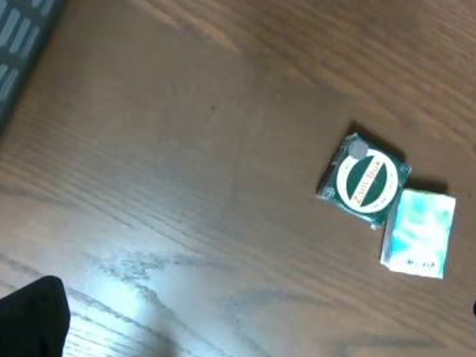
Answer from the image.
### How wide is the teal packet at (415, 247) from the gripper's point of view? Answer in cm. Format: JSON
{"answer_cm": 5.5}

